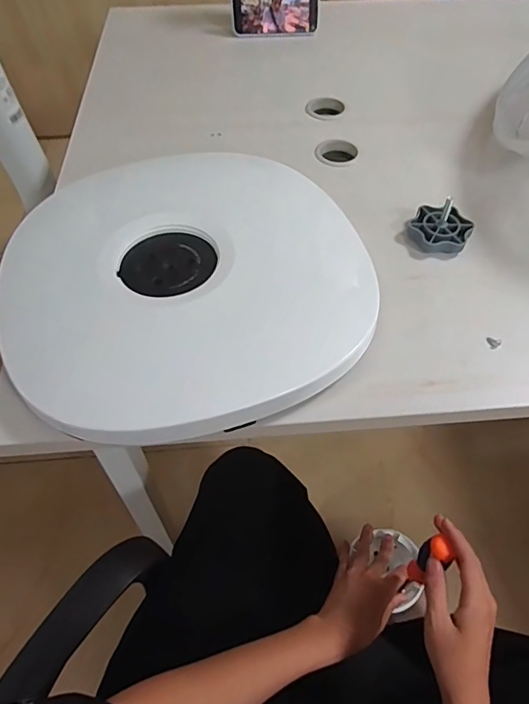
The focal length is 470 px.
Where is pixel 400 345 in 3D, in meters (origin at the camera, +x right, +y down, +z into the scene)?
(0.144, -0.006, 0.487)

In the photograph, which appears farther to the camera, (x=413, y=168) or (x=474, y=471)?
(x=474, y=471)

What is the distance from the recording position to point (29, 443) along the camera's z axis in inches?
17.49

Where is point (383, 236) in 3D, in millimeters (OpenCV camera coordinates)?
(150, -145, 588)

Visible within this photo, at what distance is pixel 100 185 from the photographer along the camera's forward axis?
0.583 m

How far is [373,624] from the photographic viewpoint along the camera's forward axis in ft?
1.768

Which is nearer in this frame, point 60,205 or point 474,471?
point 60,205

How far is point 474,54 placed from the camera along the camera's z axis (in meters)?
0.816

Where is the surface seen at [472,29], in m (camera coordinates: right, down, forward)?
(0.378, -0.583, 0.852)

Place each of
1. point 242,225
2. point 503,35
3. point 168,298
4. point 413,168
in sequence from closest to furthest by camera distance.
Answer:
point 168,298
point 242,225
point 413,168
point 503,35

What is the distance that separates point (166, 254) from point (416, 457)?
0.886m

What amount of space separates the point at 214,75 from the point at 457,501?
3.400 ft

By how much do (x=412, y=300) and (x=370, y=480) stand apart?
0.745m

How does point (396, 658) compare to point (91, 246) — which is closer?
point (91, 246)

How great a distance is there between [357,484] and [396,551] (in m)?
0.525

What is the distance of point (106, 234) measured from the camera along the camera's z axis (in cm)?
53.0

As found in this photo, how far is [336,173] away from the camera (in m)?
0.663

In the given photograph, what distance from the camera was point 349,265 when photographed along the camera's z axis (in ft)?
1.688

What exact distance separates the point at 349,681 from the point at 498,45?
3.285ft

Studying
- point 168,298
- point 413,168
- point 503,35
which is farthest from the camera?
point 503,35

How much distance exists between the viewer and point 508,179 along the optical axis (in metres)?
0.640

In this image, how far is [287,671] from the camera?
0.480m

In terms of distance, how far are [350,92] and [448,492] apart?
0.895 m
